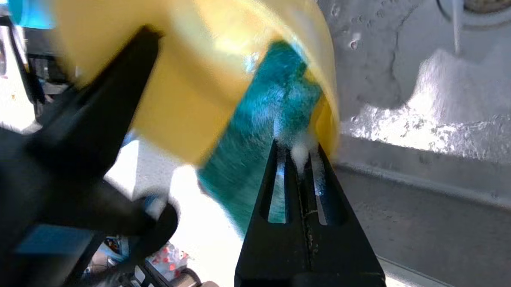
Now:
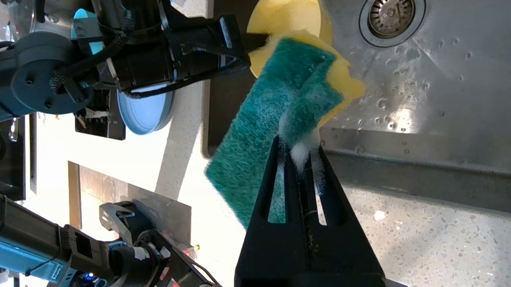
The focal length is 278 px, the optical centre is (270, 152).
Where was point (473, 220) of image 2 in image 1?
out of view
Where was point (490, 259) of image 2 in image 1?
out of view
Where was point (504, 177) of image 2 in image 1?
out of view
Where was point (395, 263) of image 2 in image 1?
out of view
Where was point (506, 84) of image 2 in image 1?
out of view
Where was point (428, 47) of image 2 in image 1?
out of view
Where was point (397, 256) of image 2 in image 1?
out of view
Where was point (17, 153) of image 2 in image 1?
out of view
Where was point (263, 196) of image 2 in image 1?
on the gripper
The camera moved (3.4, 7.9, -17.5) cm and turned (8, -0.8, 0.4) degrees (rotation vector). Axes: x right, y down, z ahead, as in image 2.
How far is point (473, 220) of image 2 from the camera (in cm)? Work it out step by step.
In image 1: out of view, so can't triangulate
Depth ≈ 26.9 cm
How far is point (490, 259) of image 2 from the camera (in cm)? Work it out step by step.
In image 1: out of view, so can't triangulate
Depth ≈ 26.2 cm
